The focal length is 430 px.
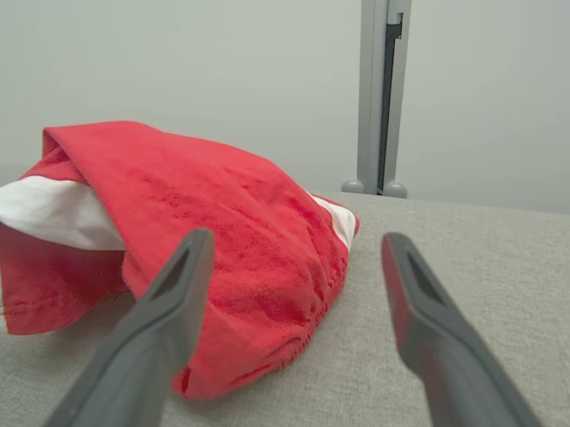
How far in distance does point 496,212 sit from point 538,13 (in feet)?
1.036

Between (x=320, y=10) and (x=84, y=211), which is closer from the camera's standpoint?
(x=84, y=211)

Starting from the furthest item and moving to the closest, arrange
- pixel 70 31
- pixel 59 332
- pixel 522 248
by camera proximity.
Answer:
pixel 70 31
pixel 522 248
pixel 59 332

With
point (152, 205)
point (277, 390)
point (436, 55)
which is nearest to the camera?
point (152, 205)

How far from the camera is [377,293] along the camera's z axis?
276 mm

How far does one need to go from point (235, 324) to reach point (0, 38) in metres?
0.896

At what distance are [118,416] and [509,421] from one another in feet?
0.191

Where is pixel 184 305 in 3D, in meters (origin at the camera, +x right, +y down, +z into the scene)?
(-0.020, 0.018, 0.085)

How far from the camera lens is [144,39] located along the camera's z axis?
721mm

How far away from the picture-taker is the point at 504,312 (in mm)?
256

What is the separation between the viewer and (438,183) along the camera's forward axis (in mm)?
678

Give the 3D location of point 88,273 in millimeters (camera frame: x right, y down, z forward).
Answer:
(-107, 33, 236)

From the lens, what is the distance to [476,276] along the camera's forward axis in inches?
11.35

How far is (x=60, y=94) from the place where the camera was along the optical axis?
831 mm

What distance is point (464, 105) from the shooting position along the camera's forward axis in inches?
23.97

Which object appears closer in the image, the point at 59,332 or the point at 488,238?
the point at 59,332

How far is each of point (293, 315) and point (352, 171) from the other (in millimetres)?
522

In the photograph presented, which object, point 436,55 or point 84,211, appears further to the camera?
point 436,55

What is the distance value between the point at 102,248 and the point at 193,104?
0.579 meters

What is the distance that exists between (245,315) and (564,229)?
0.301 m

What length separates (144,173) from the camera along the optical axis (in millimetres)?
196

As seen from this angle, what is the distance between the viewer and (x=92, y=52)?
766 millimetres

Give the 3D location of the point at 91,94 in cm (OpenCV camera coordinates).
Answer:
(-35.9, -22.2, 80.8)
